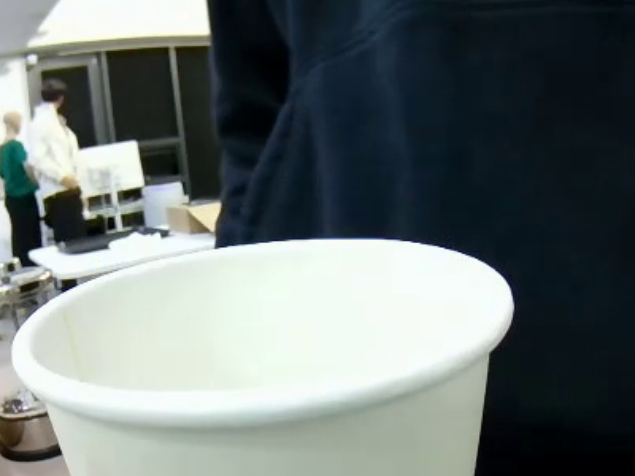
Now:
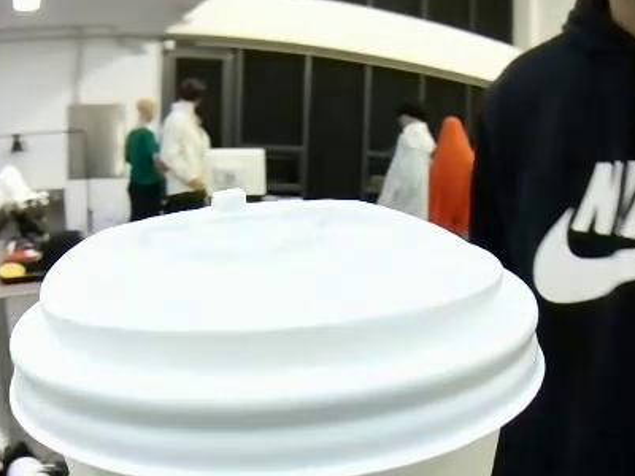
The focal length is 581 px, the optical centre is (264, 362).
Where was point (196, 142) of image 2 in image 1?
[62, 141]
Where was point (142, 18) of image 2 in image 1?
[0, 37]
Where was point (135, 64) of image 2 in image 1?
[2, 84]
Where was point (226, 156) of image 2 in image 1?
[98, 154]
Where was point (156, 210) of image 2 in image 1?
[36, 221]
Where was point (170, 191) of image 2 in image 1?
[44, 194]
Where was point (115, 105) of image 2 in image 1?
out of view
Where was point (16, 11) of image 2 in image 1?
out of view
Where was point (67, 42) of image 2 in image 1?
out of view
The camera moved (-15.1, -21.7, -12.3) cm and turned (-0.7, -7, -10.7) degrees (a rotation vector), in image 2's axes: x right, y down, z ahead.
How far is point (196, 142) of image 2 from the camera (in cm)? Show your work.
Same point in image 1: (62, 141)
Lens distortion: too large to triangulate
Estimated depth ≈ 397.7 cm
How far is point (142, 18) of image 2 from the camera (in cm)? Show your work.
Same point in image 1: (0, 37)
Lens distortion: too large to triangulate
Estimated depth ≈ 487.8 cm
